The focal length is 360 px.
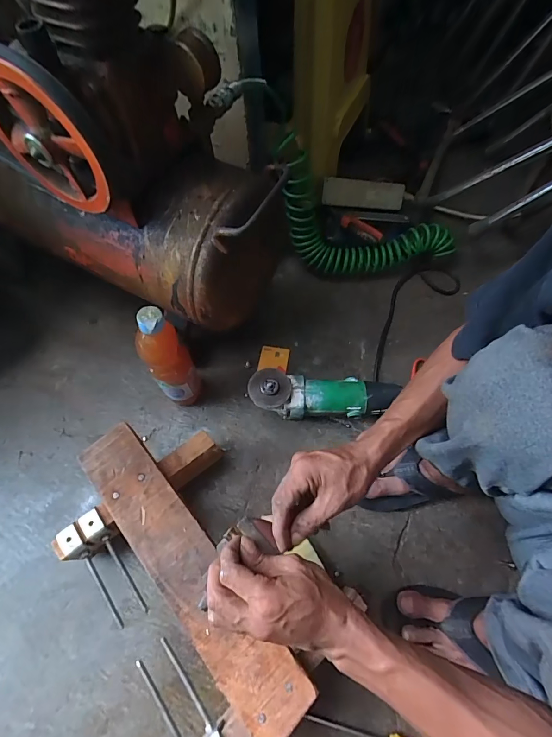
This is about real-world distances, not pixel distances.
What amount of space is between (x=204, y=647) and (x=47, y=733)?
0.850 ft

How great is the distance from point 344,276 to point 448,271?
0.232 metres

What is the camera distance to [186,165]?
46.1 centimetres

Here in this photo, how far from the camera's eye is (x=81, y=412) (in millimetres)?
653

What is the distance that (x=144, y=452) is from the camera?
0.510m

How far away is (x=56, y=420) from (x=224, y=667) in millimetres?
479

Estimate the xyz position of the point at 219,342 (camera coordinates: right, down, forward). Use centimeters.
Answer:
(-10.6, -4.9, 68.2)

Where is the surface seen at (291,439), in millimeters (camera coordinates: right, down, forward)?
(27, 124, 636)

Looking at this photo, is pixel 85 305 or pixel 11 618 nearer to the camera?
pixel 11 618

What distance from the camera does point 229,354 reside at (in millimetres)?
699

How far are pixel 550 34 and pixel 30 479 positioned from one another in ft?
4.968

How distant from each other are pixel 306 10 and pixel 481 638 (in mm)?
1181

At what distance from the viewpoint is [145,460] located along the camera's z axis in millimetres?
506

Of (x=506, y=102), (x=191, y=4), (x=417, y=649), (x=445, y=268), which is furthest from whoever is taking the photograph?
(x=506, y=102)

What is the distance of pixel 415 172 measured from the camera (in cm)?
94.5

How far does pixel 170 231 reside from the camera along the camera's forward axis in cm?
45.8

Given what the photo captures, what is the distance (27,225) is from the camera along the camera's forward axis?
1.850ft

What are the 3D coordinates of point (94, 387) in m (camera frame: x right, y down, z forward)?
(-0.334, 0.035, 0.671)

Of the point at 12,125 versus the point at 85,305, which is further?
the point at 85,305

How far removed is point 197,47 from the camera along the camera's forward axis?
14.05 inches

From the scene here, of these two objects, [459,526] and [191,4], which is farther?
[459,526]

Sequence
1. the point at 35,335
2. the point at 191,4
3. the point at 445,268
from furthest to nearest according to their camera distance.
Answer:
the point at 445,268, the point at 35,335, the point at 191,4

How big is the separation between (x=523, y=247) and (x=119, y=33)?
805 mm
